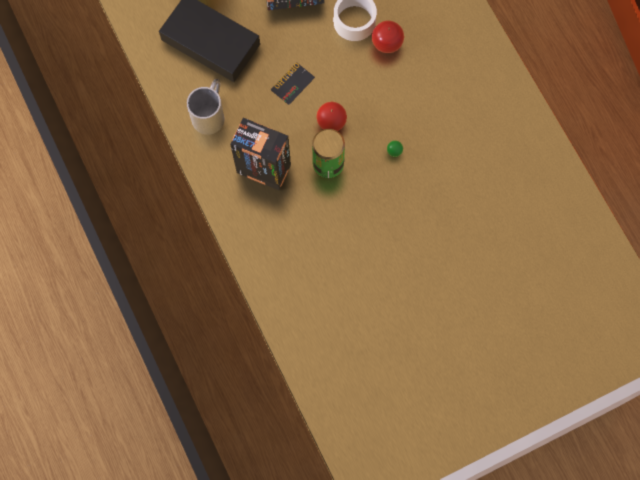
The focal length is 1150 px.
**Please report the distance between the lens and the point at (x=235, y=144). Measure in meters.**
about 2.26 meters

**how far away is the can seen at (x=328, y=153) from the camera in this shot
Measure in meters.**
about 2.30 meters

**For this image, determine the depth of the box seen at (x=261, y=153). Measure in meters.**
about 2.25 meters

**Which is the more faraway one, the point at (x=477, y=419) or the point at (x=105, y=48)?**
the point at (x=105, y=48)

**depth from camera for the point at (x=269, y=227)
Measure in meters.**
about 2.39 meters

